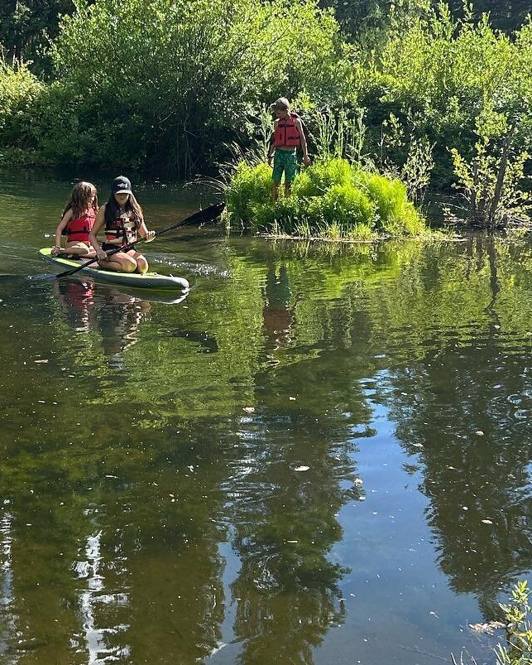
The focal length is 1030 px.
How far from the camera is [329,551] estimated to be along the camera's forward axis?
5.57 m

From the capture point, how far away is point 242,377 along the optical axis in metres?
8.71

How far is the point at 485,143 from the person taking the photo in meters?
19.8

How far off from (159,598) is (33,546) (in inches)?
32.0

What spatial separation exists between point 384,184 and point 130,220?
6.22 m

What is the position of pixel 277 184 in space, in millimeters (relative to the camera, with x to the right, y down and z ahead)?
(195, -2574, 17677)

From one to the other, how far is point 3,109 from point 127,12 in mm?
5657

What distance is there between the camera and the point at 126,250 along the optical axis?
12.7m

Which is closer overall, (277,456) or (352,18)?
(277,456)

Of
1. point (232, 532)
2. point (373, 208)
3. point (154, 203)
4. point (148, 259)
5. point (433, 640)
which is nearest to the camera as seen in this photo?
point (433, 640)

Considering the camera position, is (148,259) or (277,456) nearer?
(277,456)

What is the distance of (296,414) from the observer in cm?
777

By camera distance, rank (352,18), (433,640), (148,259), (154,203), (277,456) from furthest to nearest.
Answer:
(352,18), (154,203), (148,259), (277,456), (433,640)

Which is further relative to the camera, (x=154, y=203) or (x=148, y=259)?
(x=154, y=203)

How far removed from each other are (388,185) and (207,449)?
11.7 meters

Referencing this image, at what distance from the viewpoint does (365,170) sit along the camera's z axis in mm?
18768

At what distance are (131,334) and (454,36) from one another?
2181cm

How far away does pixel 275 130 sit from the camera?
1738 cm

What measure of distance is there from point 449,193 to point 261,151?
15.5 ft

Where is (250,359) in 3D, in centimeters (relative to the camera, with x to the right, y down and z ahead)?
(-15, 23, 936)

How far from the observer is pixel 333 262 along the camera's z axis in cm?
1521

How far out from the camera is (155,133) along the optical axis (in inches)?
1022

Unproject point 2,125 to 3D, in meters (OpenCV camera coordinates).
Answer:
(-7.50, -5.87, 28.32)
